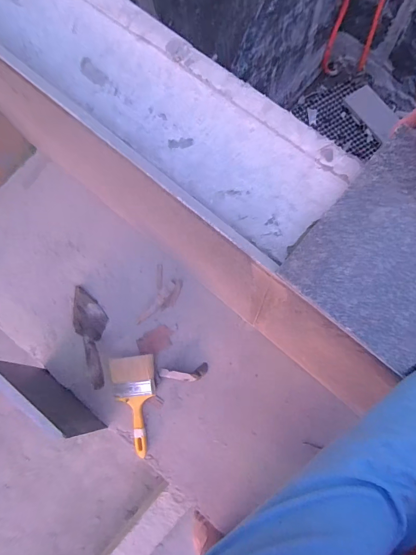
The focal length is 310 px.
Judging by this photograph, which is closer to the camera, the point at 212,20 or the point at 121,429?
the point at 121,429

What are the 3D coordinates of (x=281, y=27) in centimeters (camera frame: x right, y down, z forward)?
(27.2, -88.0, 127.4)

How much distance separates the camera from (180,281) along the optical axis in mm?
792

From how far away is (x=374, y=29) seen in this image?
1509 mm

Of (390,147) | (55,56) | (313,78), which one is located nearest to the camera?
(390,147)

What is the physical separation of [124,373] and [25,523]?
45.52 inches

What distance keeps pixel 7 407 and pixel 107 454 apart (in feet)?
1.60

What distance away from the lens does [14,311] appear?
80.9 cm

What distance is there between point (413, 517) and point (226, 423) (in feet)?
1.70

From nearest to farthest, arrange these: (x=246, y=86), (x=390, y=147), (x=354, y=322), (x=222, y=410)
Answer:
(x=354, y=322) → (x=390, y=147) → (x=246, y=86) → (x=222, y=410)

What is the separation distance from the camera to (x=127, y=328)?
2.516ft

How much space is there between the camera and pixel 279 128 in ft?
1.40

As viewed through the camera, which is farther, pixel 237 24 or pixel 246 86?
pixel 237 24

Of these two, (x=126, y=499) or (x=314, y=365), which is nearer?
(x=314, y=365)

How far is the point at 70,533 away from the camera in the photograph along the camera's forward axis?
1162 mm

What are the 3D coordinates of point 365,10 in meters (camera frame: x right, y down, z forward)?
(0.679, -1.114, 1.494)

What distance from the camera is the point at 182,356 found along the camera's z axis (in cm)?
74.4

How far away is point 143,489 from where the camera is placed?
1.19 metres

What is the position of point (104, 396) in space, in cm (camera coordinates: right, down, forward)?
(-24.8, 29.3, 73.5)

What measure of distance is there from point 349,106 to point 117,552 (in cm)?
214.4

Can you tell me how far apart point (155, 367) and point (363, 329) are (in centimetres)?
54.5

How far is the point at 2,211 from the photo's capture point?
86.6 centimetres

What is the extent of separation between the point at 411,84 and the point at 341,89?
316mm
